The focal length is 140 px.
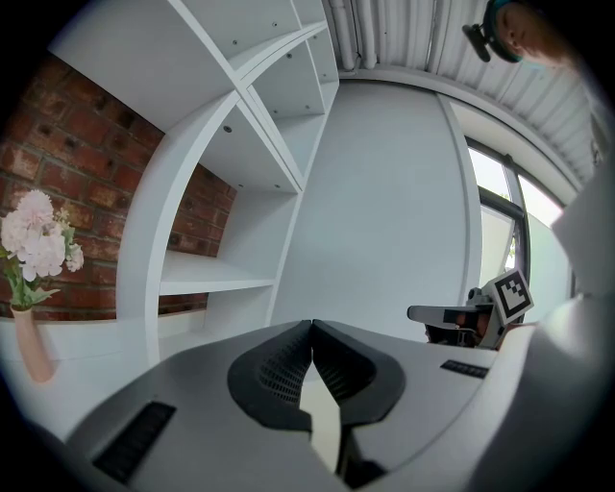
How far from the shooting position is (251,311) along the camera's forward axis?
353 mm

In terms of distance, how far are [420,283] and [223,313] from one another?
76.6 centimetres

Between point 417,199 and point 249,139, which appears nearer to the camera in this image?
point 249,139

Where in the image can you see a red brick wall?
(58, 145)

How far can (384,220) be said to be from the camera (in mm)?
624

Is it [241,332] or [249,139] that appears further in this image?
[241,332]

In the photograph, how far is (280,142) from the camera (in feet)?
0.793

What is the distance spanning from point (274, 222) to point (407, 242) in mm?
576

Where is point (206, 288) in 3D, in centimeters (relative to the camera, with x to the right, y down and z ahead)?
(-13.9, 5.7, 16.8)

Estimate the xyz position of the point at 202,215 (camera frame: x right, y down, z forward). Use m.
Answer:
(-0.362, -0.105, 0.422)

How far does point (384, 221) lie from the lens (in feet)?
2.045

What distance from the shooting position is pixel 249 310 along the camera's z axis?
0.355 meters

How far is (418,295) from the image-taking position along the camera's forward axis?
53.3 cm

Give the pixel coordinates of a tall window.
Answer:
[493, 241]

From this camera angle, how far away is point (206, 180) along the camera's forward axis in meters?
0.400

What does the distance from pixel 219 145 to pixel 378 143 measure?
84.3cm

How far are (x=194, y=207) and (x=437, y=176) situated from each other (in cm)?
109.5

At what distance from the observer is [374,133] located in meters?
0.708

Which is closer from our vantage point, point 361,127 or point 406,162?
point 406,162
